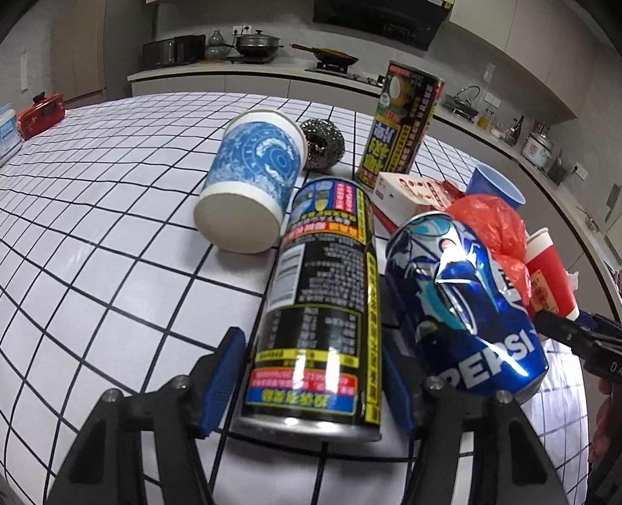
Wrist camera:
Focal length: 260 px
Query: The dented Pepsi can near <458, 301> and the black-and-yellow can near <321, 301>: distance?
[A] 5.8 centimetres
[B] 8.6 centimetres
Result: [A] 5.8 centimetres
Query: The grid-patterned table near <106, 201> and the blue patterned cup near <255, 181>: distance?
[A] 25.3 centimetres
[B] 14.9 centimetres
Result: [B] 14.9 centimetres
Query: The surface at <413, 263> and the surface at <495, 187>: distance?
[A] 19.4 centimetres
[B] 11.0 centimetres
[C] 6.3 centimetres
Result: [A] 19.4 centimetres
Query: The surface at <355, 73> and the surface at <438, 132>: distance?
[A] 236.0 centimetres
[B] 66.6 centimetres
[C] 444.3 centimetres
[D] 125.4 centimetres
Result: [B] 66.6 centimetres
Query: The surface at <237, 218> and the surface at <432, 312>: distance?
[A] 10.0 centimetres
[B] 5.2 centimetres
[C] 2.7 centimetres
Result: [A] 10.0 centimetres
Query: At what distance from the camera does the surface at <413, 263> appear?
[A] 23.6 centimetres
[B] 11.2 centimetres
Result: [B] 11.2 centimetres
